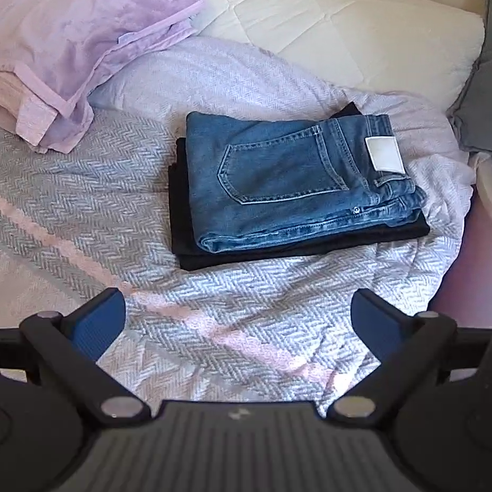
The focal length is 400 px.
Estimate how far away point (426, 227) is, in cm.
52.3
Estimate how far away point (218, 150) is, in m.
0.600
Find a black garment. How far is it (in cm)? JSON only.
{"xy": [191, 257], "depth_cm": 51.7}
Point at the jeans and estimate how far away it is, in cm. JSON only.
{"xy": [265, 183], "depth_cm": 54.8}
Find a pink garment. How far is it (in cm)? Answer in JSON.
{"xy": [52, 27], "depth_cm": 64.2}
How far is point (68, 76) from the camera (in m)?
0.643
